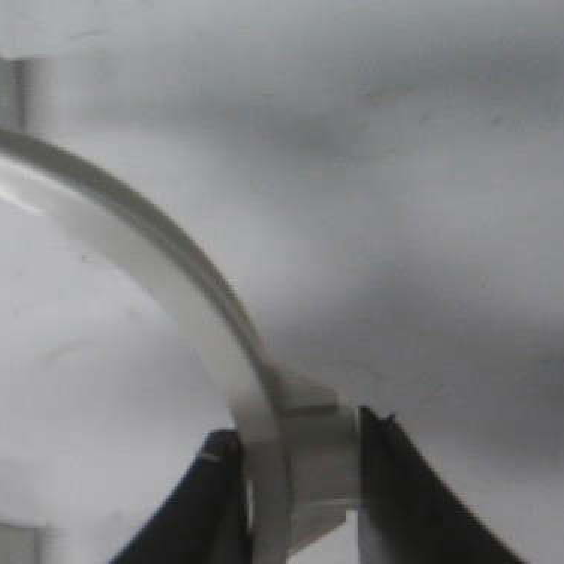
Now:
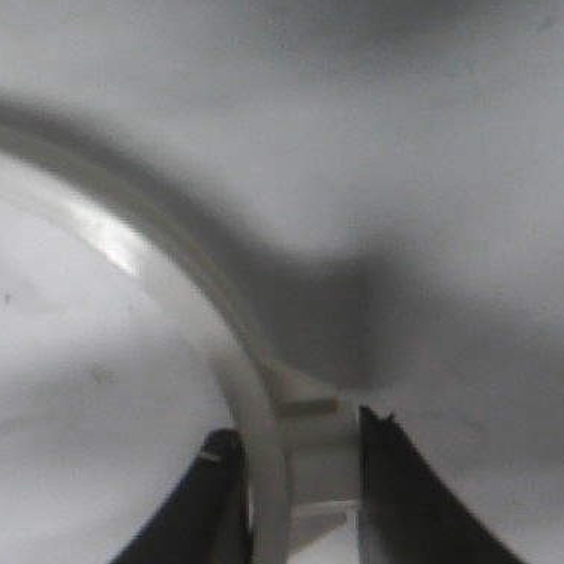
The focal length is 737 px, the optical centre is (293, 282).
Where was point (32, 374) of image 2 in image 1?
[90, 311]
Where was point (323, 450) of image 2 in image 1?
moved
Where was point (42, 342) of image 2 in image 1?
[100, 290]
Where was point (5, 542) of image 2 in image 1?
[55, 431]
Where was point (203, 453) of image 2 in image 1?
on the gripper
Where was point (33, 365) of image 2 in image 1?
[92, 305]
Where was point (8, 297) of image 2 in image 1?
[82, 258]
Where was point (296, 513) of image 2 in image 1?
moved
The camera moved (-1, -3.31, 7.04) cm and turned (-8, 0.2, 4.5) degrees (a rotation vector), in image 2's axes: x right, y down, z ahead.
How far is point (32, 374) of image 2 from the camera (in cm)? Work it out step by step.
In image 1: (90, 311)
Lens distortion: small
Without the rotation = (90, 311) rotated by (8, -0.2, -4.5) degrees = (86, 224)
Shift in y = 224 − 374 = -150 px
Pixels from centre = 224 − 282 = -58 px
Depth = (focal length × move down − pixels from centre × move ahead) / shift = (737 × (-3.31) − (-58) × 7.04) / (-150) = (-2439.47 − (-408.32)) / (-150) = -2031.15 / (-150) = 13.5 cm
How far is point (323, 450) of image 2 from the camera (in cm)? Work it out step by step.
In image 1: it moved, so can't triangulate
Estimated depth ≈ 11.7 cm
